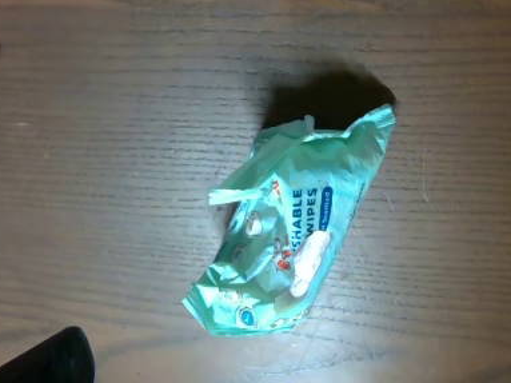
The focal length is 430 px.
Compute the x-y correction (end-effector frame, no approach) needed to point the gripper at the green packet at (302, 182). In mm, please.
Right by 2 millimeters, up by 10 millimeters.
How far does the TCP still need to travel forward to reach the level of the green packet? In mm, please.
72 millimeters.
